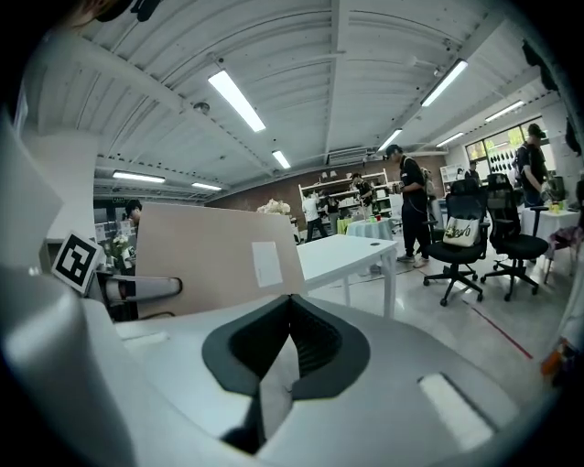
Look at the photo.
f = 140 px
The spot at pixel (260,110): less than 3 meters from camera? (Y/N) Y
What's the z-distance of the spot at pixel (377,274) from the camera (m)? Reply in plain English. Estimated at 1.67 meters.
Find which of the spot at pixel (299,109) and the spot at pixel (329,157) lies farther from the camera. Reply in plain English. My answer is the spot at pixel (329,157).
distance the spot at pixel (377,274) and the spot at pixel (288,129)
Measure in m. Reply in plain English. I get 3.19 meters.
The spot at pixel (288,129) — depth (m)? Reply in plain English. Its depth is about 2.56 meters.
